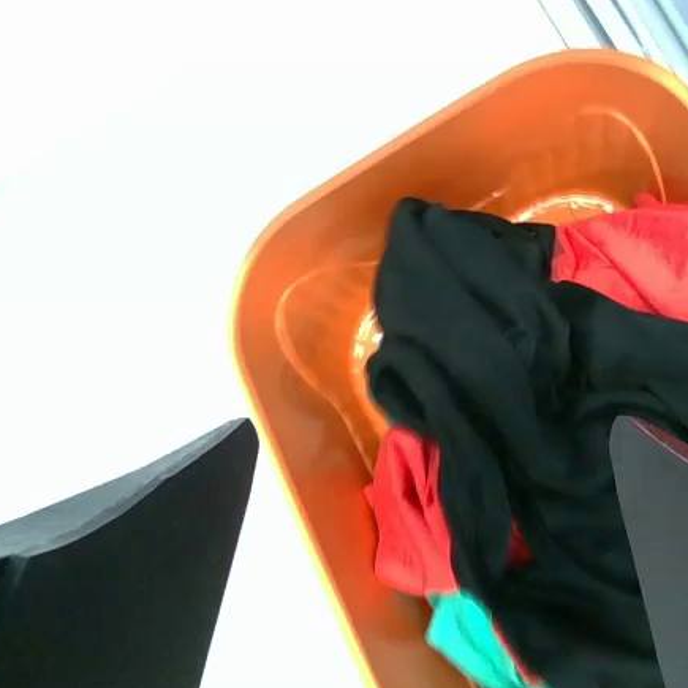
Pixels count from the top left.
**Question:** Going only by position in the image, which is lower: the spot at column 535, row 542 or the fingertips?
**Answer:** The spot at column 535, row 542.

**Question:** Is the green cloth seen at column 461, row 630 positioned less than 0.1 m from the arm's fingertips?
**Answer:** Nope.

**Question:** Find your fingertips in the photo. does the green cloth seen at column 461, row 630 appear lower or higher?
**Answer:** Lower.

